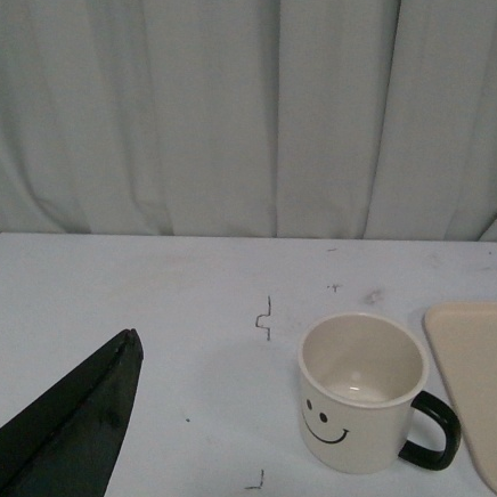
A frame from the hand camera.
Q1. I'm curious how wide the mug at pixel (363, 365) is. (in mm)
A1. 89 mm, roughly.

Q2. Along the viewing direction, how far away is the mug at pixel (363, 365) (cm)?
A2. It's about 39.6 cm away.

